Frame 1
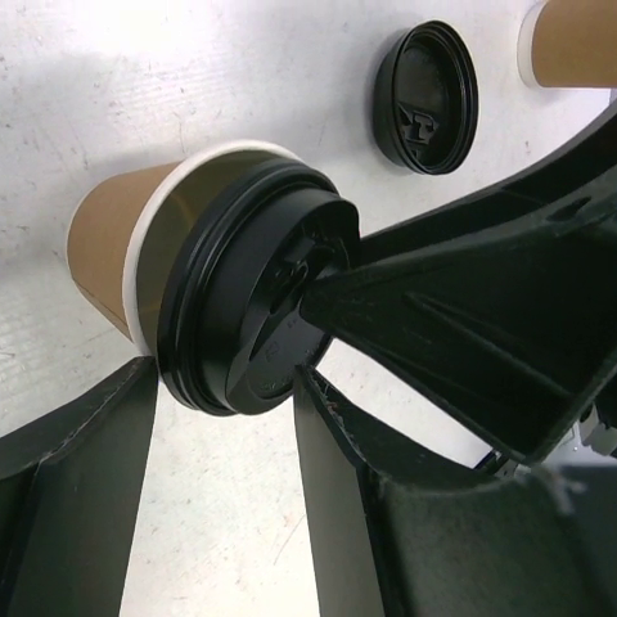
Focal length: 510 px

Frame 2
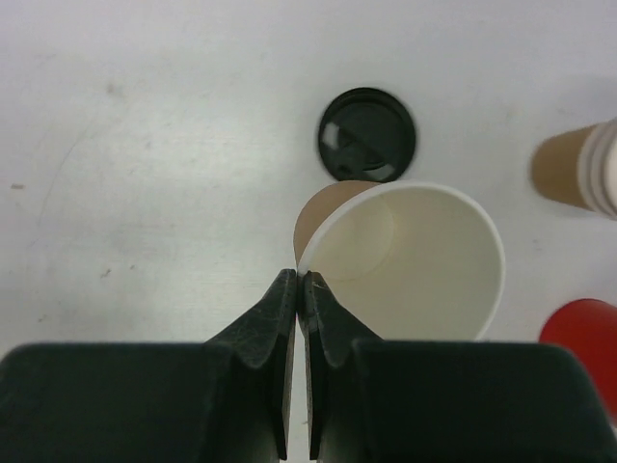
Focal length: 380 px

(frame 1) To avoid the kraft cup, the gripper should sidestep left.
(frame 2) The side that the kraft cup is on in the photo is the right.
